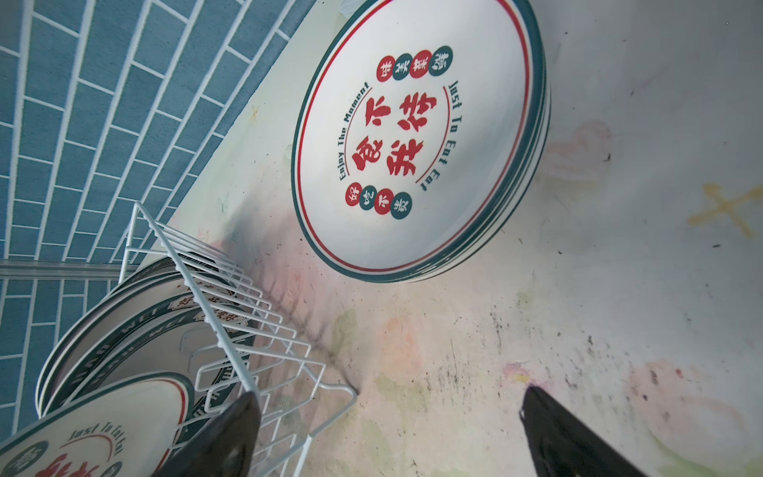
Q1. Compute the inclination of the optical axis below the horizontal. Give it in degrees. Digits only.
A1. 51

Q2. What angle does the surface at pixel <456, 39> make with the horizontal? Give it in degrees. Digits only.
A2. 20

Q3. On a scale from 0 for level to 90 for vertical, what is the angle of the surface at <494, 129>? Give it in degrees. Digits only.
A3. 23

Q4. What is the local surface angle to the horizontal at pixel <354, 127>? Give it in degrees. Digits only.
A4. 4

